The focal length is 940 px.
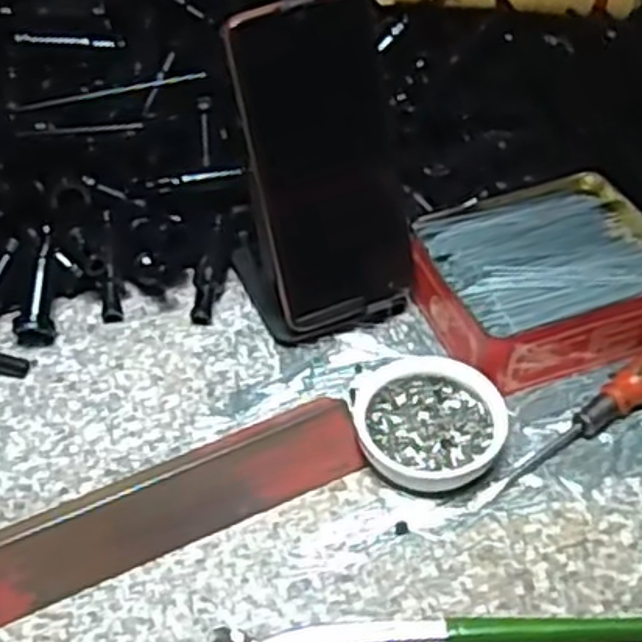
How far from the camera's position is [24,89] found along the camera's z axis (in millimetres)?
579

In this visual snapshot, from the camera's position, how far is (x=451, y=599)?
429 mm

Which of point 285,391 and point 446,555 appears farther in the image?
point 285,391

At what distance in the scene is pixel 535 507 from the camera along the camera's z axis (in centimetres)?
46.3

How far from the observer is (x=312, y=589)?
1.419 ft

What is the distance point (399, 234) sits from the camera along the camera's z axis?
53.2 cm

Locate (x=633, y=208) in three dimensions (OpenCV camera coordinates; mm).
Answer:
(173, -62, 545)

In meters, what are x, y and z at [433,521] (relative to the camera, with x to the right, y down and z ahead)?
(0.054, 0.097, 0.457)

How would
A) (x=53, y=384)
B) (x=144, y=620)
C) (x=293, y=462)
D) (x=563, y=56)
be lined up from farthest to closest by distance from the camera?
1. (x=563, y=56)
2. (x=53, y=384)
3. (x=293, y=462)
4. (x=144, y=620)

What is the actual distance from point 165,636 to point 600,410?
24.5 cm

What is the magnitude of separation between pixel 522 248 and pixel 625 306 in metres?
0.07

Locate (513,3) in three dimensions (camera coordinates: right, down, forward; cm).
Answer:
(13.1, -21.8, 67.2)

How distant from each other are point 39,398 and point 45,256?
0.09 metres

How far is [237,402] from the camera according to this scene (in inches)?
20.05

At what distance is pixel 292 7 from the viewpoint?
1.527 ft

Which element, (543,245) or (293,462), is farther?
(543,245)

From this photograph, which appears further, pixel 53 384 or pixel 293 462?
pixel 53 384

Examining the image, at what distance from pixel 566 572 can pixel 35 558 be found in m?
0.25

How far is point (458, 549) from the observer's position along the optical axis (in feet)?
1.47

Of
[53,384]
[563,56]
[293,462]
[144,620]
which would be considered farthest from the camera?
[563,56]

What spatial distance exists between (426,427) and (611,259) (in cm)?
14.2

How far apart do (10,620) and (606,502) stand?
11.45 inches

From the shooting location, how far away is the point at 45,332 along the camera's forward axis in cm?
53.4
